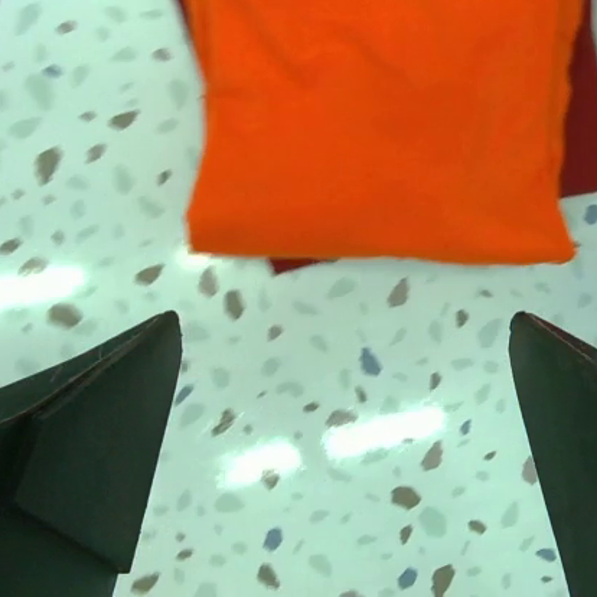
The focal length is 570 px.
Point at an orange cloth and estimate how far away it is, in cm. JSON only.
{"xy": [387, 64], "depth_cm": 32.6}
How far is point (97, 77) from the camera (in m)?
0.385
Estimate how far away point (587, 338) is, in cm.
42.3
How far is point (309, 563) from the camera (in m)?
0.393
